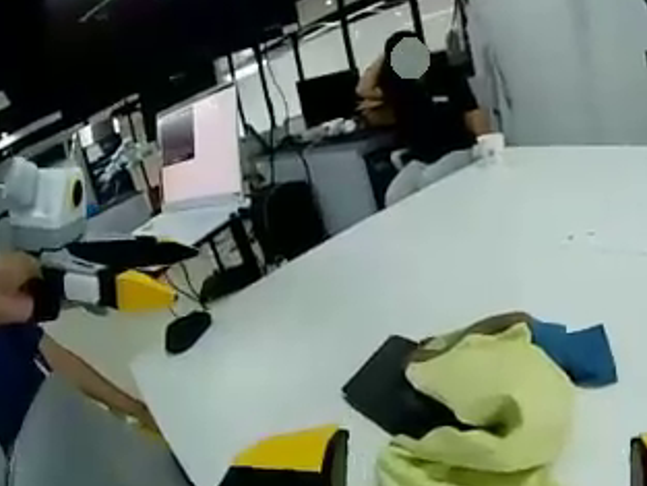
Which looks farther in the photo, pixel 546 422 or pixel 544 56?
pixel 544 56

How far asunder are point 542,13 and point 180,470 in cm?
283.5

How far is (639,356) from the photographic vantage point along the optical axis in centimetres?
32.3

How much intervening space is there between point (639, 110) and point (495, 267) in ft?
7.975

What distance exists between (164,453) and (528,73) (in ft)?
9.204

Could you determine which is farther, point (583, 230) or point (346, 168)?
point (346, 168)

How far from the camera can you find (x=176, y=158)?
1014 mm

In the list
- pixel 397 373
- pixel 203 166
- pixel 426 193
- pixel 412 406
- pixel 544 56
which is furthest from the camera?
pixel 544 56

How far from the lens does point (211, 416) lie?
492 mm

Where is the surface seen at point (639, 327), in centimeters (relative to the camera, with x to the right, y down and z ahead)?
(31.6, 9.2, 35.6)

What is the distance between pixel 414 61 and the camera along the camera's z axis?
203.2 centimetres

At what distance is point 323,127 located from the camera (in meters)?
2.988

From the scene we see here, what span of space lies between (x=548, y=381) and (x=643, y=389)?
11.5 cm

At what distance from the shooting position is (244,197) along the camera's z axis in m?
0.880

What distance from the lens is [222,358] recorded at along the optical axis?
61.1 centimetres

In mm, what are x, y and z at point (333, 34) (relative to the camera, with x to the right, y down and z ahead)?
(-19, -2361, 4651)

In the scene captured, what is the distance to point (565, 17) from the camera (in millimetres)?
2098

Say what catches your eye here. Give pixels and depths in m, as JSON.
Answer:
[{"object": "template", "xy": [385, 381], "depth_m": 0.436}, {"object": "garment", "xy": [493, 412], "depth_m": 0.267}]
